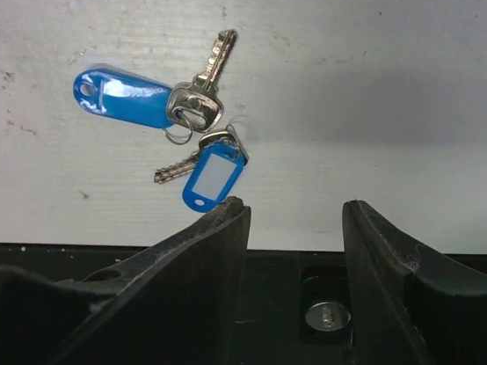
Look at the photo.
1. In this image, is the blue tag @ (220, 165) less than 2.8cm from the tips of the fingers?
no
